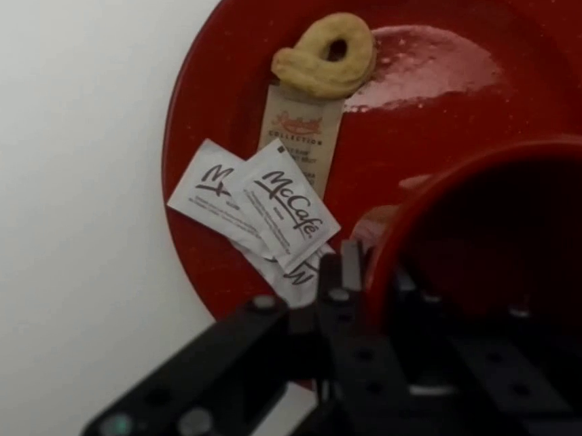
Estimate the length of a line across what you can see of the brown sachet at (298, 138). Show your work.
True span ≈ 4.2 cm
Opposite edges: (260, 130), (334, 147)
Span in pixels = √((334 - 260)² + (147 - 130)²) = 76 px
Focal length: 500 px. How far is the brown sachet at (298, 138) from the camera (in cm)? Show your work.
Distance = focal length · true span / span in pixels = 500 · 4.2 / 76 = 27.6 cm
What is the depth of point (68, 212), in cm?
29.4
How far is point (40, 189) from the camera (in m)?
0.294
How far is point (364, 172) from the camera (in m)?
0.273
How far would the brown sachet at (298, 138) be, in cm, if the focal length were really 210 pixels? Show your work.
Distance = focal length · true span / span in pixels = 210 · 4.2 / 76 = 11.6 cm
